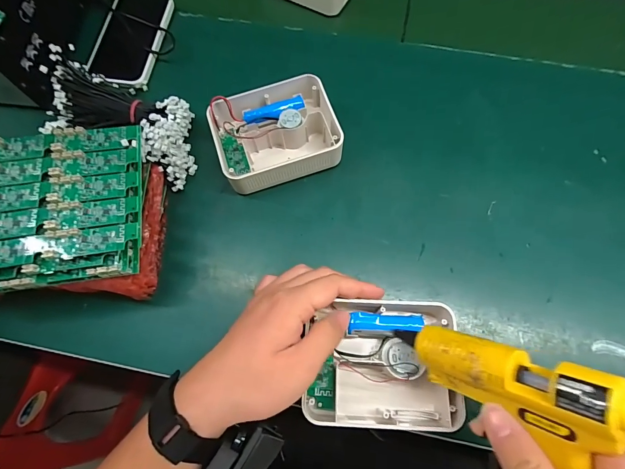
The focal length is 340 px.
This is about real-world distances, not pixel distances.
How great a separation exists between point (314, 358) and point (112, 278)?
0.185m

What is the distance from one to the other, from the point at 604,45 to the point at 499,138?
1.456ft

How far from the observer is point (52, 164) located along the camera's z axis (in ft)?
0.948

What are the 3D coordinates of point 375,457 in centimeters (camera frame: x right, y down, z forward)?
(9.8, 34.6, 52.3)

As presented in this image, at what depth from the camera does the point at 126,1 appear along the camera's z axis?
44.2 centimetres

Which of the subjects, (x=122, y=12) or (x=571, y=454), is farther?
(x=122, y=12)

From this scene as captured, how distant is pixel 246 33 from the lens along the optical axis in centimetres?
44.6

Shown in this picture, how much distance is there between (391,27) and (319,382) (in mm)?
455

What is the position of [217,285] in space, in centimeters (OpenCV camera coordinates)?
(-9.6, 5.1, 34.0)

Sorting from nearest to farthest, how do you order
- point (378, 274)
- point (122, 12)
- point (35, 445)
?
point (378, 274) < point (122, 12) < point (35, 445)

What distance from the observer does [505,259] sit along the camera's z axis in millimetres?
342

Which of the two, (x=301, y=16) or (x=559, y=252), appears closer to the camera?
(x=559, y=252)

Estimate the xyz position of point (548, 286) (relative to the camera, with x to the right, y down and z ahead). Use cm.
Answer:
(23.3, 5.1, 33.4)

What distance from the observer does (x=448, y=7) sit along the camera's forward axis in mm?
754

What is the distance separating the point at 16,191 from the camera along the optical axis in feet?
0.925

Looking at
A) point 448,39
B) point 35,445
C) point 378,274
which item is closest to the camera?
point 378,274

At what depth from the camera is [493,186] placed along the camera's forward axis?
369 mm

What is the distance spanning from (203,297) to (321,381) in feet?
0.461

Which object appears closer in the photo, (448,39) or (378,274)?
(378,274)

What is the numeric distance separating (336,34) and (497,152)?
260mm

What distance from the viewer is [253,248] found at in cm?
35.1

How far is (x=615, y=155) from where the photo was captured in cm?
37.6

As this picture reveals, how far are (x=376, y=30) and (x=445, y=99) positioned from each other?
14.7 cm
